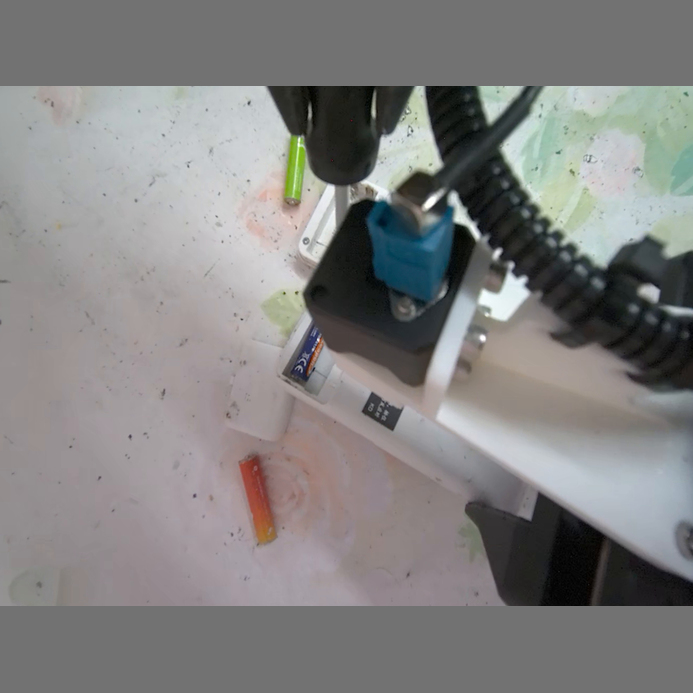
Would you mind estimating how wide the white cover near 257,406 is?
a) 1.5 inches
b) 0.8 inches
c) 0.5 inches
a
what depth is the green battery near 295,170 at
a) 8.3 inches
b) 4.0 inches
a
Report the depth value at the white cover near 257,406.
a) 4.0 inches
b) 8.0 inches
b
